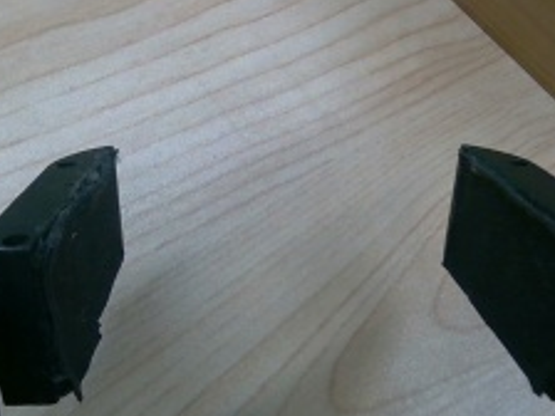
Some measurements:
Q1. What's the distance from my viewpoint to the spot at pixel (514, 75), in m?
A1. 0.152

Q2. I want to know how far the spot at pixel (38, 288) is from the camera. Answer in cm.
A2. 6.8

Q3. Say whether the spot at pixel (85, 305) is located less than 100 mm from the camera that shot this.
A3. yep

